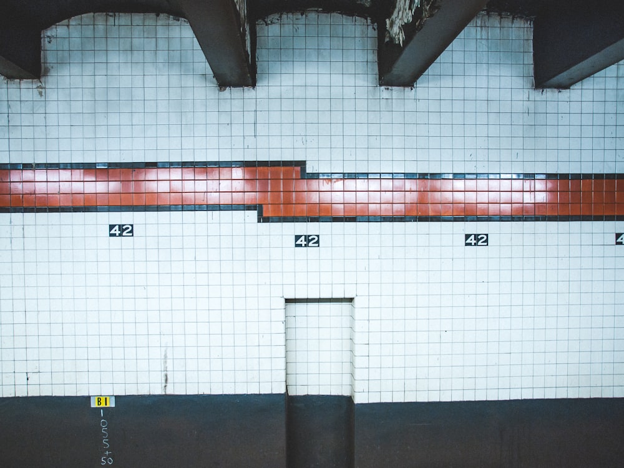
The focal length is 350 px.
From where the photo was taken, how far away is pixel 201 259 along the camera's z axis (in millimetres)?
3080

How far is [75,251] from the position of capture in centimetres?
306

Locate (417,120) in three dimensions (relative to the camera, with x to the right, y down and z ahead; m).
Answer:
(0.94, -1.01, 3.11)

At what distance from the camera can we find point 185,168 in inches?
121

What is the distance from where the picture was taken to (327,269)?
3098mm

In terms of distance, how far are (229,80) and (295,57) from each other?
629 millimetres

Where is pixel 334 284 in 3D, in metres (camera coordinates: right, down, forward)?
(0.20, 0.45, 3.11)

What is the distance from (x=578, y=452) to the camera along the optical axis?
3205 mm

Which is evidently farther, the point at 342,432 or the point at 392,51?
the point at 342,432

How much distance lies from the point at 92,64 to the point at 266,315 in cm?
266

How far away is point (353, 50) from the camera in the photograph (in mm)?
3102

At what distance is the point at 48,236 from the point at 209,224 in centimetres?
141

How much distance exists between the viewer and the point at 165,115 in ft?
10.0

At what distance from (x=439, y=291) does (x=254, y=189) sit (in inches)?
74.2

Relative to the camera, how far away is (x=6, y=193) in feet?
9.99

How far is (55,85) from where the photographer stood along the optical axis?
3.04m

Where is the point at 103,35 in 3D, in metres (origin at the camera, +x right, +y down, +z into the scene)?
(-1.81, -1.73, 3.03)

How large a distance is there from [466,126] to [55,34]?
3696 mm

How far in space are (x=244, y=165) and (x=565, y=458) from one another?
13.0 feet
